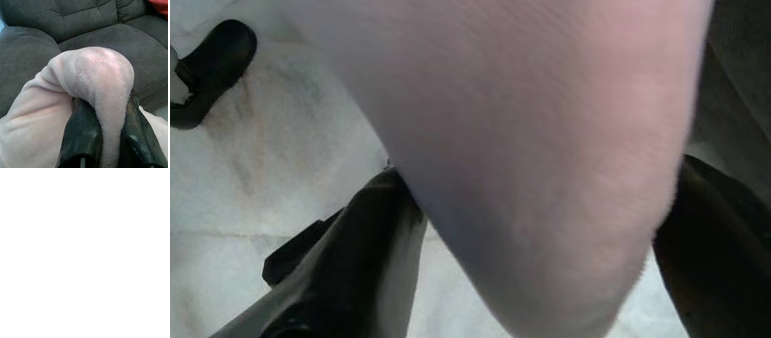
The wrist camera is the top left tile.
Question: Quick one: pixel x=69, y=46 or the plush fabric at x=99, y=80, which is farther out from the camera?
A. pixel x=69, y=46
B. the plush fabric at x=99, y=80
Answer: A. pixel x=69, y=46

Question: From the camera, how far is pixel x=164, y=5?
A. 46.4 cm
B. 16.9 cm
C. 76.7 cm
D. 28.0 cm
Answer: C. 76.7 cm

Question: Pixel x=36, y=59 from the plush fabric at x=99, y=80, distance?
A. 11.5 cm
B. 23.4 cm
C. 47.3 cm
Answer: C. 47.3 cm

Question: Judging from the image, how far is pixel x=150, y=84 from pixel x=77, y=88?
A. 32.3 cm
B. 56.3 cm
C. 18.6 cm
Answer: B. 56.3 cm

Question: How much further from the lens than pixel x=36, y=59 is pixel x=107, y=16?
A. 74.4 cm
B. 37.8 cm
Answer: B. 37.8 cm

